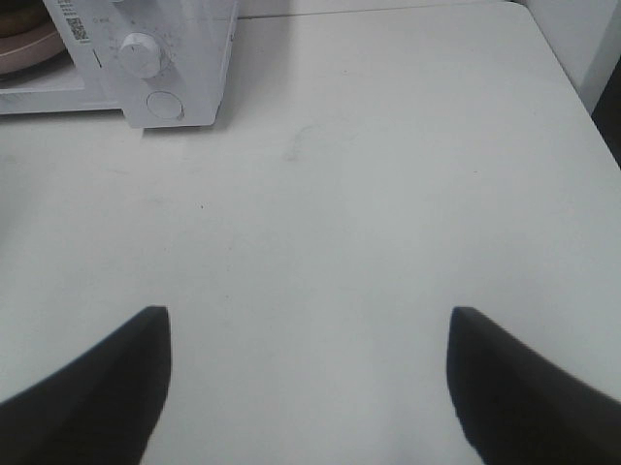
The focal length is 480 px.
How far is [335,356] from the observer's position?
0.360m

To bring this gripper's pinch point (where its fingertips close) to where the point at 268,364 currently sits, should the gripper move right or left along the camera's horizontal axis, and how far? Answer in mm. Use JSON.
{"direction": "left", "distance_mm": 31}

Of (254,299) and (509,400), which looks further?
(254,299)

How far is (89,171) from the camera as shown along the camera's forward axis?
1.663 feet

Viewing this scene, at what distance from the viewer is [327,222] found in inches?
17.41

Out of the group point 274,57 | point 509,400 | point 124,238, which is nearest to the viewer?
point 509,400

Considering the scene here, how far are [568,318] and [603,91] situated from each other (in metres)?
0.305

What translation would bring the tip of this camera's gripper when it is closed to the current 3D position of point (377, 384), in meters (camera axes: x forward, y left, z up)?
(0.224, -0.048, -0.090)

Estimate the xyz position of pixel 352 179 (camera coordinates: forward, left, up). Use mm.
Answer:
(475, -41, 33)

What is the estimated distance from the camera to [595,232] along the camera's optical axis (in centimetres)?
41.6

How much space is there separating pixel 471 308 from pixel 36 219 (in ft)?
1.324

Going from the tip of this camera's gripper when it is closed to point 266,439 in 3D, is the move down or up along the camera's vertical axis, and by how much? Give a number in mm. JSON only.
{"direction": "down", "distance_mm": 120}

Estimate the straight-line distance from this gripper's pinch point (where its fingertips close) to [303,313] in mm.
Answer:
268

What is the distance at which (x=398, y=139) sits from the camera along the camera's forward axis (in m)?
0.509

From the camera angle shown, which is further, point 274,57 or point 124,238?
point 274,57

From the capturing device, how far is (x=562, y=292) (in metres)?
0.382

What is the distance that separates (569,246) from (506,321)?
9.6 cm

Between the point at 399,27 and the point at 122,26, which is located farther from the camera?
the point at 399,27

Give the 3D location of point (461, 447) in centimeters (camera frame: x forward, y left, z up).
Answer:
(31.5, -9.7, -15.1)

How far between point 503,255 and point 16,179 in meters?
0.480

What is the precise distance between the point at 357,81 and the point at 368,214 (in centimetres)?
20.6

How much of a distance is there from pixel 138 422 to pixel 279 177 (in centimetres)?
39.3

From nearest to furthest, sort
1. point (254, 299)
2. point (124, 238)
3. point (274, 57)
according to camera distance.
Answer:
point (254, 299), point (124, 238), point (274, 57)

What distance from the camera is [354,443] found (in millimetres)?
320

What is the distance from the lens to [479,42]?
612mm

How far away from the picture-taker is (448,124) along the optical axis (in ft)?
1.699

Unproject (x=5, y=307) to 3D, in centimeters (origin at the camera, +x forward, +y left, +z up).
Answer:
(40.7, 25.4, -7.9)
